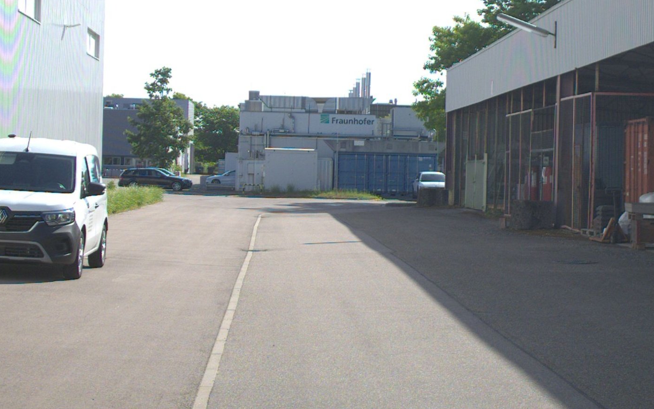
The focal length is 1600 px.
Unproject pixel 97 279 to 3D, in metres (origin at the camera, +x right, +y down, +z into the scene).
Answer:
(-2.98, 0.97, 20.72)

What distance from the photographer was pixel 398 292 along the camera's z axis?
19.6 meters

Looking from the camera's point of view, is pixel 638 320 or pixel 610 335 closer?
pixel 610 335

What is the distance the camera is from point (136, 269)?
23087 mm

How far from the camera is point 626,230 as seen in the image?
107 ft

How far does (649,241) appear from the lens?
30.0 metres

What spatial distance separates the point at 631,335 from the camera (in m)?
14.7

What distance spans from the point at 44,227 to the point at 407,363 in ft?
27.5

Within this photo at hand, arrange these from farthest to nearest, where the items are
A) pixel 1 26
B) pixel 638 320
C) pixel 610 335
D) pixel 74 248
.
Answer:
pixel 1 26 → pixel 74 248 → pixel 638 320 → pixel 610 335

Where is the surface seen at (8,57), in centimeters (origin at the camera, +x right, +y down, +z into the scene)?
(-812, -372, 4072)

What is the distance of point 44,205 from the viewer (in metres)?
19.9

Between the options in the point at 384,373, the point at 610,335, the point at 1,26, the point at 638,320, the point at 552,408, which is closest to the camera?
the point at 552,408

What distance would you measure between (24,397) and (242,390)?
1667 millimetres

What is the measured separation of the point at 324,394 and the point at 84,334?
3.99 m

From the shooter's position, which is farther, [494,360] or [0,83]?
[0,83]

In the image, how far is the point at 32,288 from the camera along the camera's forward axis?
1863 cm

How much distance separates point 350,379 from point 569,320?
16.3 feet

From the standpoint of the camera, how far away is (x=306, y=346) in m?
14.1

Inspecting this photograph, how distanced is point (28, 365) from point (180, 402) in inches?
74.3

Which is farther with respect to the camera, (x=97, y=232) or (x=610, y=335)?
(x=97, y=232)

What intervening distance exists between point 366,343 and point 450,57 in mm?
60338

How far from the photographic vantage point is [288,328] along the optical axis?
1564cm

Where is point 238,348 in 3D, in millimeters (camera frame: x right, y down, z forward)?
(-778, 1252, 14031)
